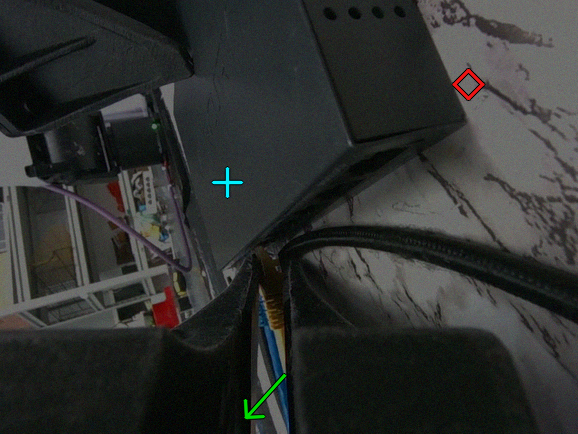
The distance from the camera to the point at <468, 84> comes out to 6.1 centimeters.
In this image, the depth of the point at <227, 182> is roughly 12.6 centimeters.
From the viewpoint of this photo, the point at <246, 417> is 7.9 centimeters away.
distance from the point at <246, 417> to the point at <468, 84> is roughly 8.1 centimeters
